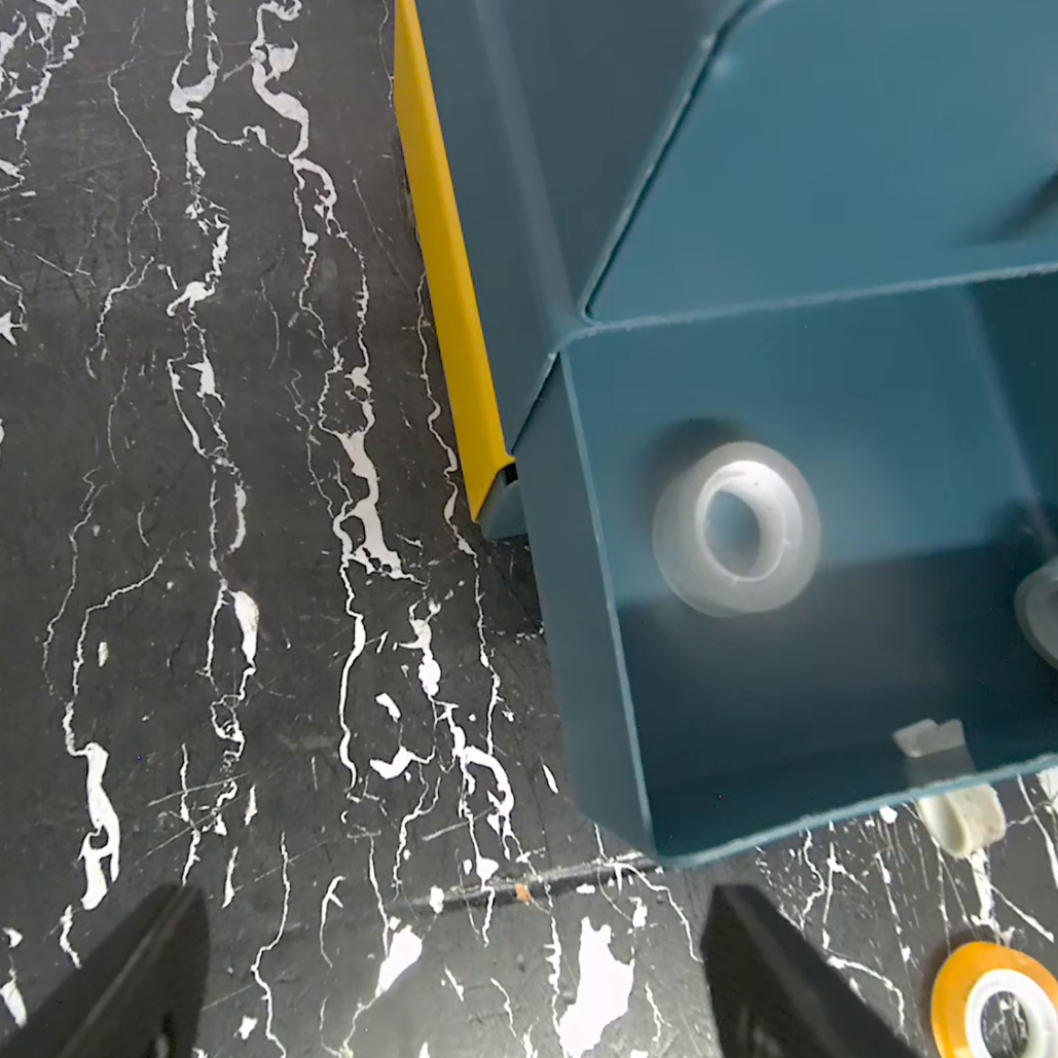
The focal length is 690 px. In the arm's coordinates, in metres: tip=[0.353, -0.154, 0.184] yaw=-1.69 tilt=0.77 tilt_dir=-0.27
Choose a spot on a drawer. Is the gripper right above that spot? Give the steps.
Drawer: pixel (595, 591)
Where the gripper would land: (398, 813)
Gap right in the picture ≈ 0.037 m
Gap up in the picture ≈ 0.054 m
Picture right, in the arm's axes = (cos(yaw), sin(yaw)) = (cos(-1.69), sin(-1.69)) = (-0.119, -0.993)
Picture up, in the arm's axes = (-sin(yaw), cos(yaw)) = (0.993, -0.119)
Move = gap right * picture right + gap up * picture up = 0.037 * (-0.119, -0.993) + 0.054 * (0.993, -0.119) = (0.049, -0.043) m
Target = tip + move = (0.353, -0.154) + (0.049, -0.043) = (0.402, -0.197) m
Length of the move = sqrt(0.049^2 + (-0.043)^2) = 0.065 m
Lined up (within 0.02 m)? 0.065 >= 0.02, so no
